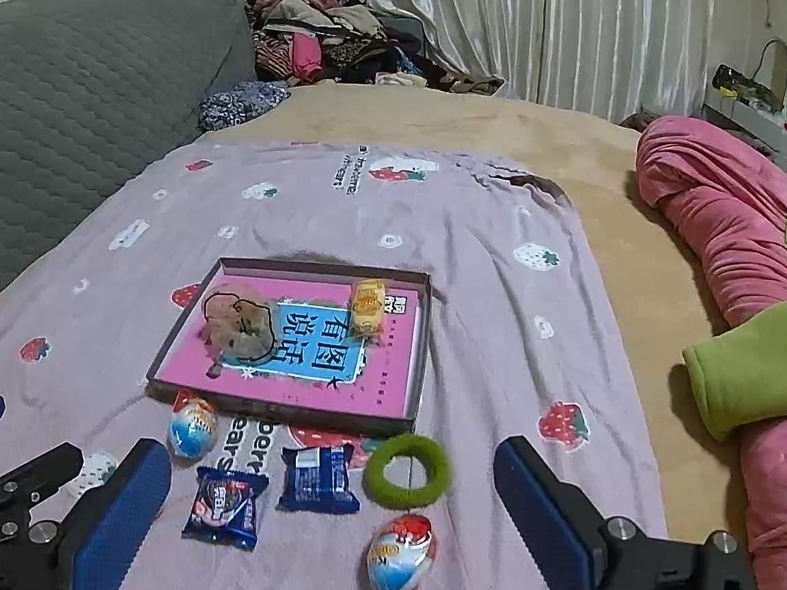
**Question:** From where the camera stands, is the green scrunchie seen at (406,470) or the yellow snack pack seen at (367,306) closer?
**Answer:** It's the green scrunchie.

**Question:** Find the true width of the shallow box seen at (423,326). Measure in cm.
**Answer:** 31.9 cm, roughly.

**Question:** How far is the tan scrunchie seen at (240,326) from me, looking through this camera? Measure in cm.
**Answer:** About 49.7 cm.

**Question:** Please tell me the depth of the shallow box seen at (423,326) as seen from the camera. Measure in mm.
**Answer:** The camera is 510 mm from the shallow box seen at (423,326).

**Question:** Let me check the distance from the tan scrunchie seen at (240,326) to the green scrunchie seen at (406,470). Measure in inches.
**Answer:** Somewhere around 10.1 in.

